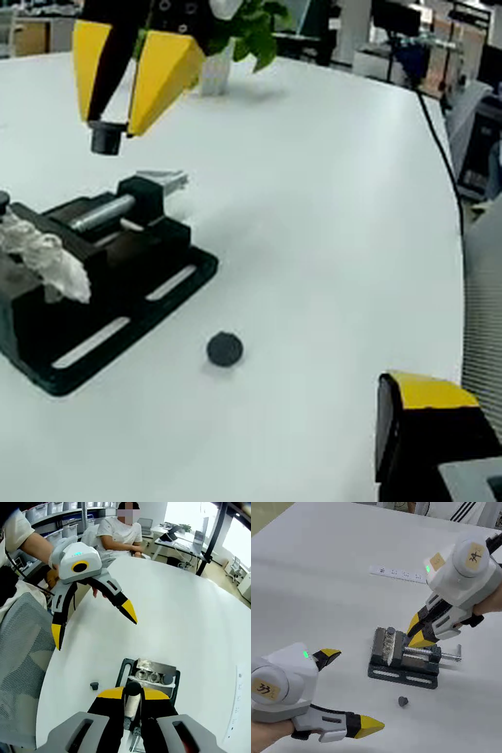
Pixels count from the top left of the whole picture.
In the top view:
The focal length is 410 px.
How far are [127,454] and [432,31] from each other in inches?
225.09

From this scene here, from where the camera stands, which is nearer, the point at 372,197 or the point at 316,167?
the point at 372,197

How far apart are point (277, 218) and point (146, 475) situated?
0.857 feet

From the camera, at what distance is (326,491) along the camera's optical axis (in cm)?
16.1

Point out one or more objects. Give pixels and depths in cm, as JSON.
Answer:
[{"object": "stopper", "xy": [106, 137], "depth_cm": 16.3}, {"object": "vise", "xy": [121, 316], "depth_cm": 22.7}]

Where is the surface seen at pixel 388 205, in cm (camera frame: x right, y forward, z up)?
(16.0, 45.7, 4.8)

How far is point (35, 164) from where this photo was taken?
0.38 meters

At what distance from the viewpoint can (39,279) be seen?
17.7cm

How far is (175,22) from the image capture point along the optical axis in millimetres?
152

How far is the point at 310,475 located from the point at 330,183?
1.178 ft

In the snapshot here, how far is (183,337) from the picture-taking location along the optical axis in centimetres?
22.6

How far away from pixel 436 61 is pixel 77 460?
5.46m

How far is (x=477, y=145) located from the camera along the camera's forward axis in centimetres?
251.1

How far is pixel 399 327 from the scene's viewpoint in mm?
272

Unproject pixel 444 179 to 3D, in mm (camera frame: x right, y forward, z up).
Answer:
(315, 601, 100)

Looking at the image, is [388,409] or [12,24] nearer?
[388,409]

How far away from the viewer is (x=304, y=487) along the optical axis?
0.16m

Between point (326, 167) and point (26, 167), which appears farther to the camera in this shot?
point (326, 167)
